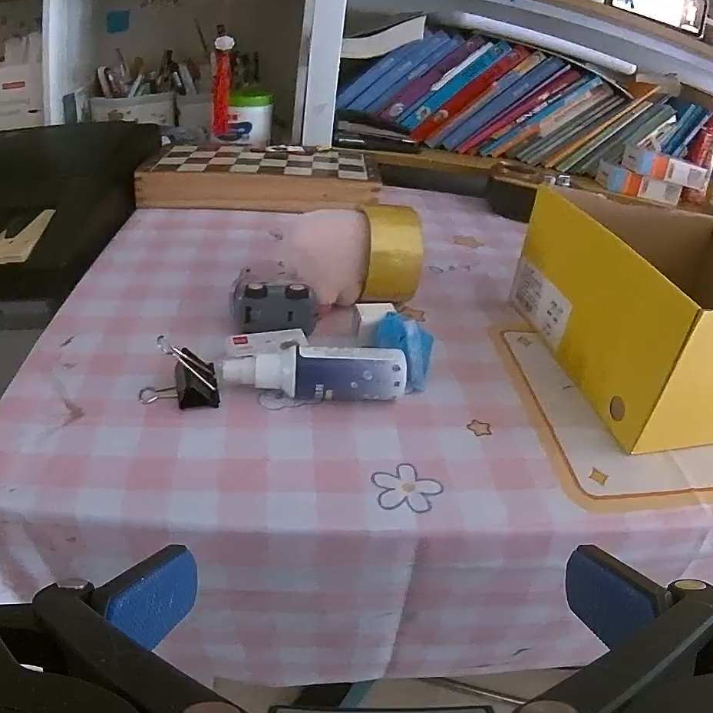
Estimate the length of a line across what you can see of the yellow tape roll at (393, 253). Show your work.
Real size ≈ 4.3 cm
Opposite edges: (367, 253), (423, 255)
Size in pixels = √((423 − 367)² + (255 − 253)²) = 56 px
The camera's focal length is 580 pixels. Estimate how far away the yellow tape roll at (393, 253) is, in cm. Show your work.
Distance = focal length × real size ÷ size in pixels = 580 × 4.3 ÷ 56 = 44.5 cm
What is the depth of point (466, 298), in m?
0.51
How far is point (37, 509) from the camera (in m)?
0.27
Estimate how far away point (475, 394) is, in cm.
39.7
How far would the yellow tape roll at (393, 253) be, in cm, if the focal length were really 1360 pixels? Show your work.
Distance = focal length × real size ÷ size in pixels = 1360 × 4.3 ÷ 56 = 104.4 cm
